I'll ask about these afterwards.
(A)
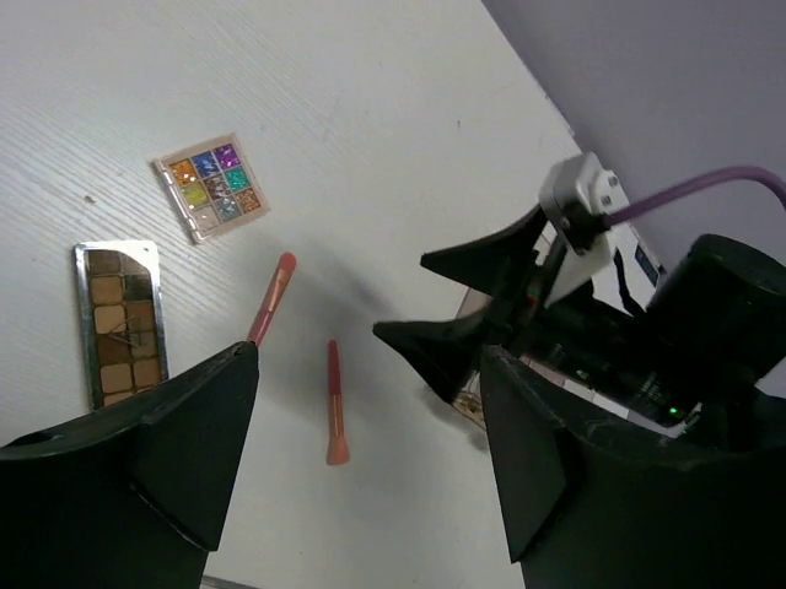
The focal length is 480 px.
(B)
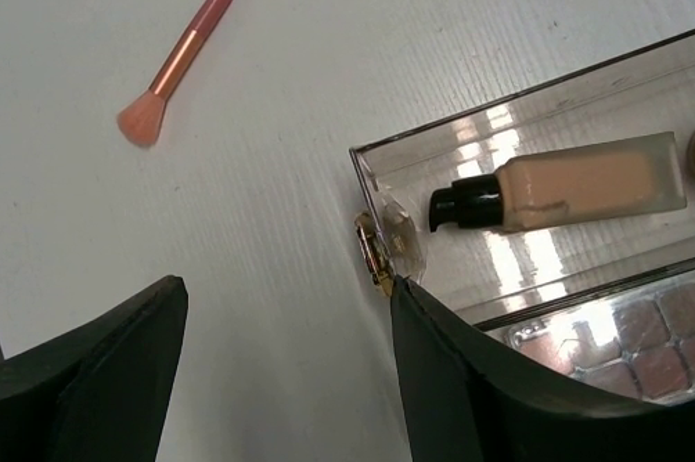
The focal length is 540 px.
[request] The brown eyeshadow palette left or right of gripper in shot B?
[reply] right
